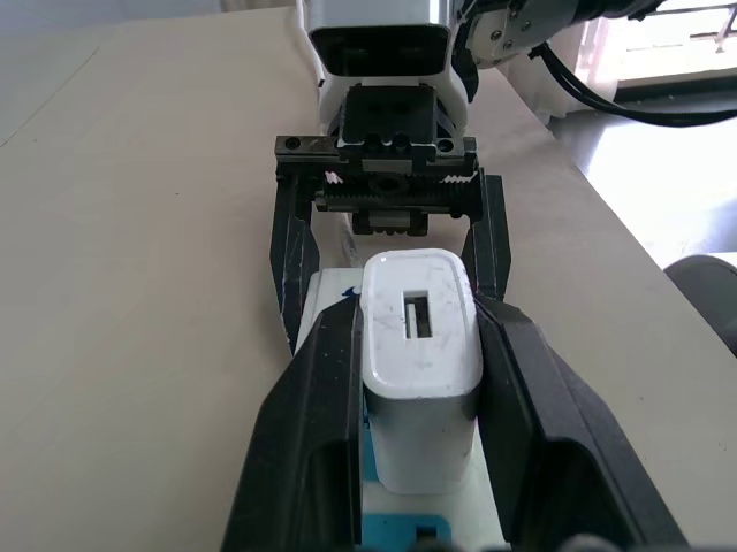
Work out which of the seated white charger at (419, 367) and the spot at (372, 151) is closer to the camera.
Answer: seated white charger at (419, 367)
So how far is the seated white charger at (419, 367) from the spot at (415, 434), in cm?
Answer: 1.4
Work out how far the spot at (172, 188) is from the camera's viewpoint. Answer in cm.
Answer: 23.9
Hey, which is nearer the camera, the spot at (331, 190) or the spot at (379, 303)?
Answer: spot at (379, 303)
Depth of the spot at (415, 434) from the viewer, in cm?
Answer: 8.6
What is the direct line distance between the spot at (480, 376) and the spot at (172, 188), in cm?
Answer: 21.2
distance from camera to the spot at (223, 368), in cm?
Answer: 15.9
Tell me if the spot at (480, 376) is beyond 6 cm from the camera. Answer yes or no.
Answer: yes
